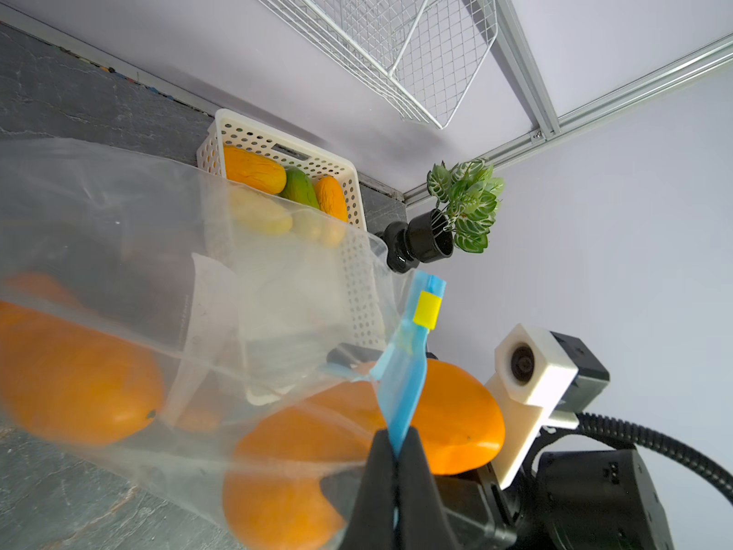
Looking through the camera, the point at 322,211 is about 54.0 cm away.
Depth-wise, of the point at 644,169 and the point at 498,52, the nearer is the point at 498,52.
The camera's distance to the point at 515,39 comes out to 41.7 cm.
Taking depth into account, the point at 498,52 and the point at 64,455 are 69.1 cm apart.
